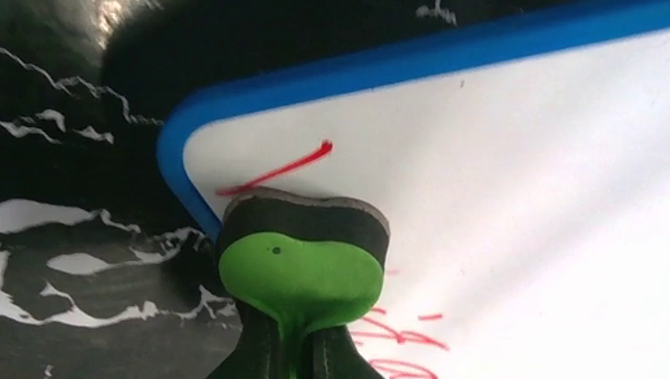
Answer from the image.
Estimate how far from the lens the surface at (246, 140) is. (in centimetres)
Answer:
Its depth is about 11.5 centimetres.
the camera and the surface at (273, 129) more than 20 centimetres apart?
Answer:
No.
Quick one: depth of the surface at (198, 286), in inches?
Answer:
Estimated at 6.8 inches.
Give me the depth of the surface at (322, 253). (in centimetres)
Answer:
11.4 centimetres or so.
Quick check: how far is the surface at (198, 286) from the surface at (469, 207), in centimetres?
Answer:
Straight line: 9.2 centimetres.
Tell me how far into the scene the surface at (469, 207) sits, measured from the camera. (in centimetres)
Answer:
The surface at (469, 207) sits about 12.1 centimetres away.
